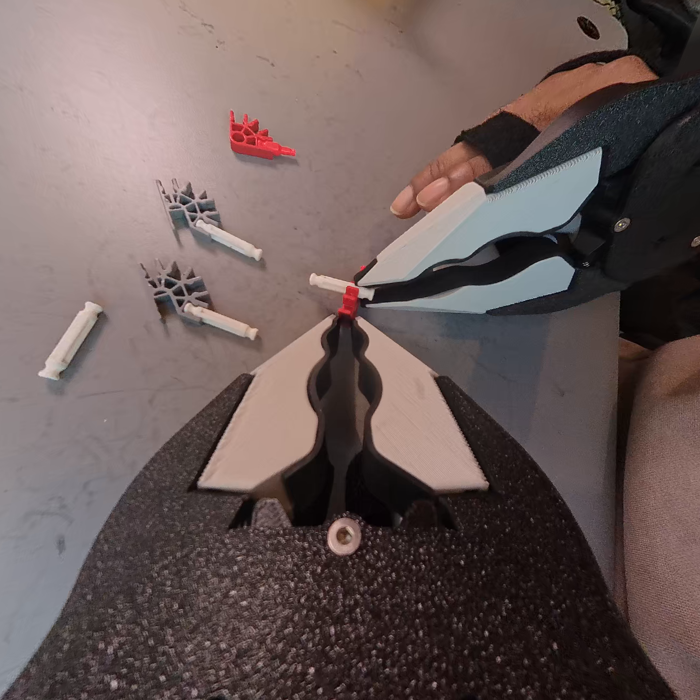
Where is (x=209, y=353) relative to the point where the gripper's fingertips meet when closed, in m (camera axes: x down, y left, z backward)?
(0.016, 0.066, 0.015)

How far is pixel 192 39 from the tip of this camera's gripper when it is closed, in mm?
204

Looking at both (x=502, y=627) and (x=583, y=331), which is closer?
(x=502, y=627)

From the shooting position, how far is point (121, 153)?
15.0cm

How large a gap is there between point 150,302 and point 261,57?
7.29 inches

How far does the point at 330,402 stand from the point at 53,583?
4.64 inches

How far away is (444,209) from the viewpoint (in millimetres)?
124

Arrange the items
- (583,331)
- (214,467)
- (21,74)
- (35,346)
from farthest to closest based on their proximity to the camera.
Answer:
(583,331)
(21,74)
(35,346)
(214,467)

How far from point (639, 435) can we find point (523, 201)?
16.9cm

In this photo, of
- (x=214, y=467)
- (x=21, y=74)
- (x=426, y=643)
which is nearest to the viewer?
(x=426, y=643)

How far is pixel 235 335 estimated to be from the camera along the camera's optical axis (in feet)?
0.47

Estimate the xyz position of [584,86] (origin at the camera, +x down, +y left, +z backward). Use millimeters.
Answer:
(-118, -105, -131)

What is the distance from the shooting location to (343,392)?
15.2 centimetres

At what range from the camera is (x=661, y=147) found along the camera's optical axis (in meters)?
0.10

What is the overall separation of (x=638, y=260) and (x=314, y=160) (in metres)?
0.18

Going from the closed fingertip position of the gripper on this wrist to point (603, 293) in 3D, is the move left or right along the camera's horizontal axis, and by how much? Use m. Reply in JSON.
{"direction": "right", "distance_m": 0.132}

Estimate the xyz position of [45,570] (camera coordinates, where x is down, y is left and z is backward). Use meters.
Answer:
(0.077, 0.107, -0.103)

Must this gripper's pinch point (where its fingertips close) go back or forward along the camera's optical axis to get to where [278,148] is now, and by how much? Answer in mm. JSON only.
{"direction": "forward", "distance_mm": 20}

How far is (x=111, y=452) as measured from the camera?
117mm

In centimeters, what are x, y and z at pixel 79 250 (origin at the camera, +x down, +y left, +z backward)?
(-4.5, 12.2, -13.2)

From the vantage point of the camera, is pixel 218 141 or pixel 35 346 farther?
pixel 218 141

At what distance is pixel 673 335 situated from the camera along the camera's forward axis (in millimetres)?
277

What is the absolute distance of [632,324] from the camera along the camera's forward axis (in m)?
0.27

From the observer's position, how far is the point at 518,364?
0.626ft

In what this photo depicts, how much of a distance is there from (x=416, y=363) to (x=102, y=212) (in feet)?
0.53

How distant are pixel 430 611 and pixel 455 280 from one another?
0.428ft
